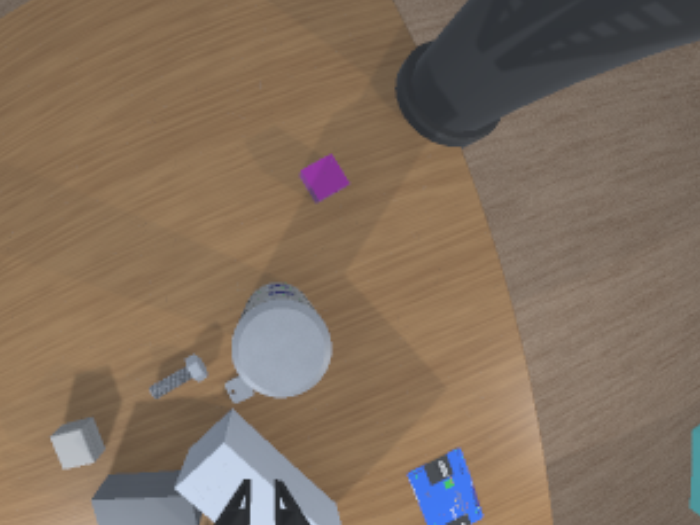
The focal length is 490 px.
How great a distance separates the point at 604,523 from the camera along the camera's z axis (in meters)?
1.165

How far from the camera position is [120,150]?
1.159 ft

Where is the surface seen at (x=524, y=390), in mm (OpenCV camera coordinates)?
(162, 110, 414)

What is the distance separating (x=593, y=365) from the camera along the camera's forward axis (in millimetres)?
1125

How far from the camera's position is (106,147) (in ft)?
1.152

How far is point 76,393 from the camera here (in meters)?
0.351

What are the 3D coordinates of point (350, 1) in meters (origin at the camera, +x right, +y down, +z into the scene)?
(0.009, -0.225, 0.380)

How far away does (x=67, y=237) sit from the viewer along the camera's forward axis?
347 mm

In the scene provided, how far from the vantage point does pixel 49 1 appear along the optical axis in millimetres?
337

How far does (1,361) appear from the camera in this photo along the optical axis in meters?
0.338
